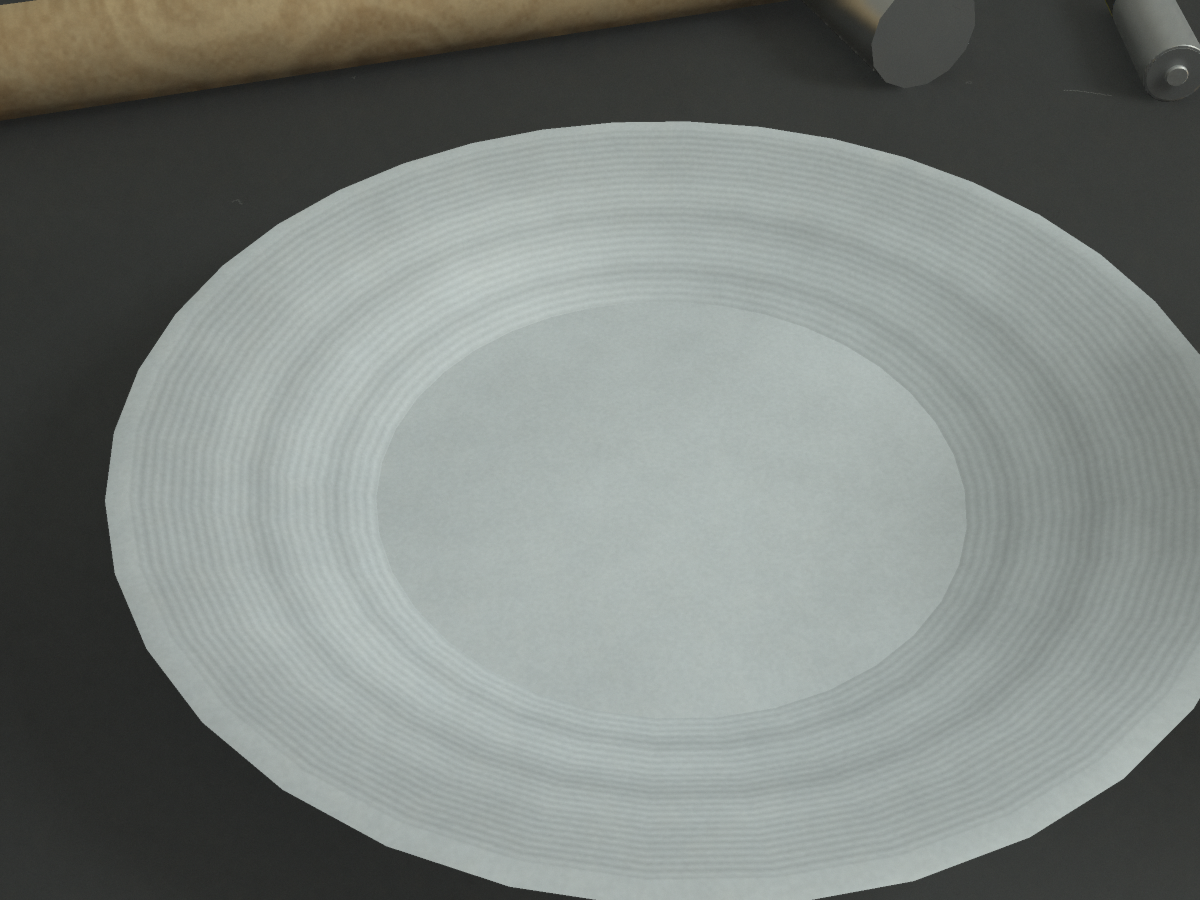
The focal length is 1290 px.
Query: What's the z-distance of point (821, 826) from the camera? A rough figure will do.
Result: 15 cm
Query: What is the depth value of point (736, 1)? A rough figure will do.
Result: 33 cm
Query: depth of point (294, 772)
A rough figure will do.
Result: 15 cm
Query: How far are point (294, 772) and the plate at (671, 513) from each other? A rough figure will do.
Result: 8 cm
